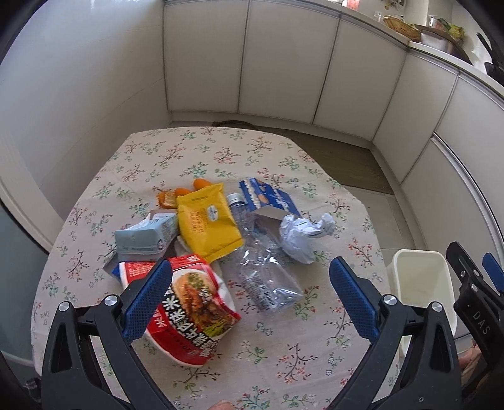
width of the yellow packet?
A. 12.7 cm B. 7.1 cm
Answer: B. 7.1 cm
